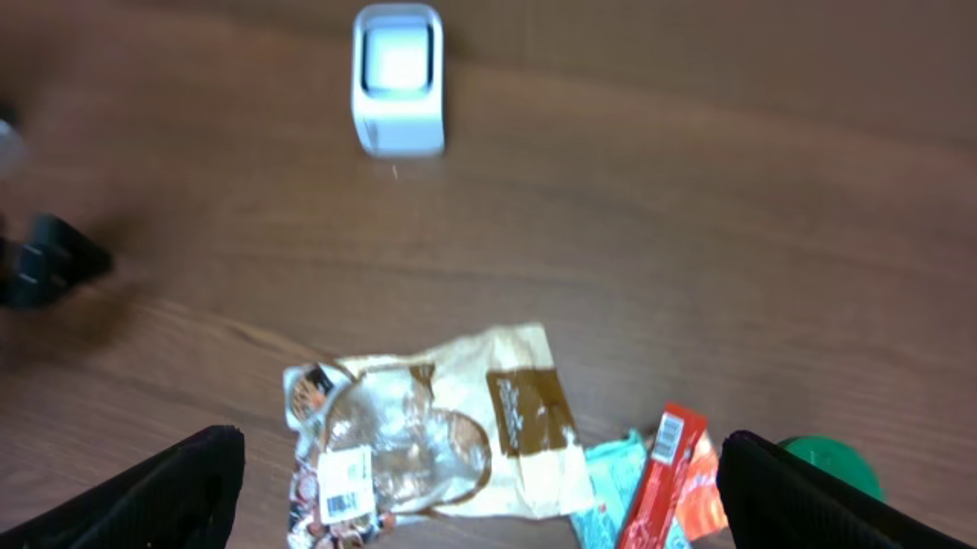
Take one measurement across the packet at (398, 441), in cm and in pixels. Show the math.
True size ≈ 21.9 cm
Opposite edges: (295, 457), (569, 415)
Apparent size = sqrt((569 - 295)^2 + (457 - 415)^2) = 277 px
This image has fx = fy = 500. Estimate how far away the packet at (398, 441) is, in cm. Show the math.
Depth = focal length * true size / apparent size = 500 * 21.9 / 277 = 39.5 cm
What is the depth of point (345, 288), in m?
0.471
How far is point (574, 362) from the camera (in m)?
0.433
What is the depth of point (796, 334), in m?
0.434
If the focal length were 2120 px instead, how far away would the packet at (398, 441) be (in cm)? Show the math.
Depth = focal length * true size / apparent size = 2120 * 21.9 / 277 = 167.6 cm
